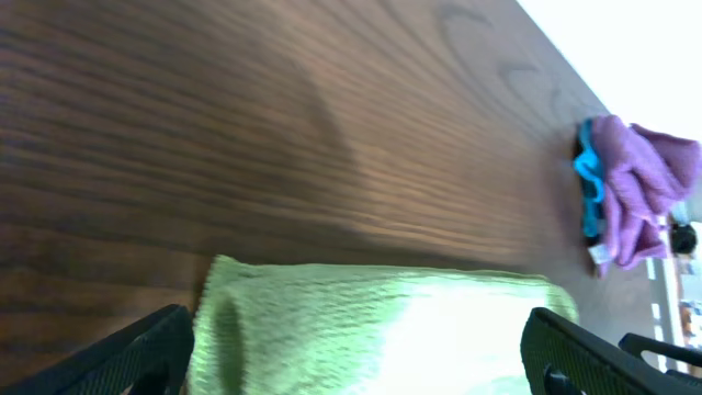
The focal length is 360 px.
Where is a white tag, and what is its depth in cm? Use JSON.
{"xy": [598, 251], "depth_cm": 45.2}
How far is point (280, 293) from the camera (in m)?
0.139
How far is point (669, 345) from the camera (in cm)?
27.0
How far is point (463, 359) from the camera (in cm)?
21.8
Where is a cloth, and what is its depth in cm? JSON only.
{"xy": [649, 158], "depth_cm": 43.8}
